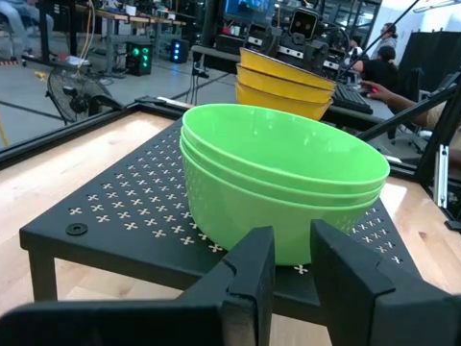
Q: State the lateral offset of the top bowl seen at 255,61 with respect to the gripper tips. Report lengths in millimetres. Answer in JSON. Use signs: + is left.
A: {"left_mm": 16}
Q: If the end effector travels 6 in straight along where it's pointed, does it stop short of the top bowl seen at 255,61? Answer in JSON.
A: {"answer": true}
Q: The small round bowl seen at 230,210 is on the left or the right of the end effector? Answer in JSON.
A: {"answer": "left"}
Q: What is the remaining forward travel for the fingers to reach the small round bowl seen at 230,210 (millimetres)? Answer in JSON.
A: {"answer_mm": 38}
